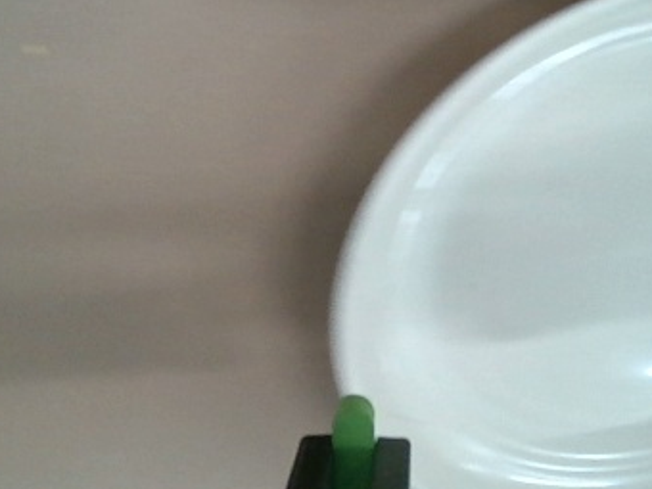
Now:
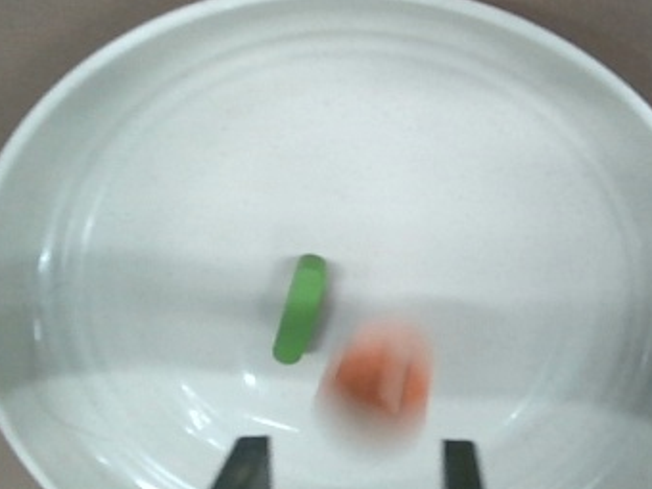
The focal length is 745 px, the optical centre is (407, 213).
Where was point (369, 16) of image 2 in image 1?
out of view
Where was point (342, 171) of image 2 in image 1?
[650, 138]
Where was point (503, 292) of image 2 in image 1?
out of view
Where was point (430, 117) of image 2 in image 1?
out of view
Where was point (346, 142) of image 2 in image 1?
out of view
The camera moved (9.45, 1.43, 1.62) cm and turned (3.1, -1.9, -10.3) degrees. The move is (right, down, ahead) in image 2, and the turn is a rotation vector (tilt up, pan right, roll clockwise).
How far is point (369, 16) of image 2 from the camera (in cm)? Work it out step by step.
Same point in image 1: out of view, so can't triangulate
Depth ≈ 16.4 cm
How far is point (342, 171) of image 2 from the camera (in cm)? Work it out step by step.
Same point in image 1: (650, 138)
Lens distortion: small
Without the rotation = (650, 138) rotated by (-3.1, 1.9, 10.3) degrees = (683, 225)
Disparity in x = 683 - 342 = 341 px
Pixels from centre = 683 - 407 = 276 px
Depth = (focal length × move right - pixels from centre × move ahead) / disparity = (745 × 9.45 - 276 × 1.62) / 341 = (7040.25 - 447.12) / 341 = 6593.13 / 341 = 19.3 cm
